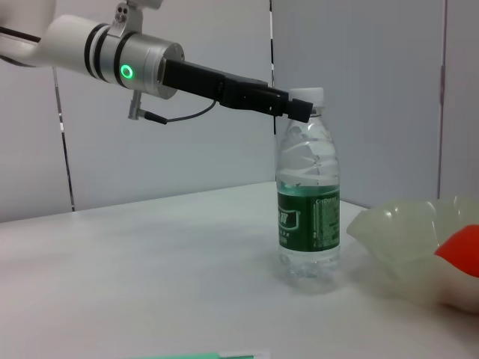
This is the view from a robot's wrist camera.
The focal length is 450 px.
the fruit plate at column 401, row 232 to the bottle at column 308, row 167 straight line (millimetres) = 158
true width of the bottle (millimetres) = 57
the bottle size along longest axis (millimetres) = 187
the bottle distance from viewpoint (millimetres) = 416
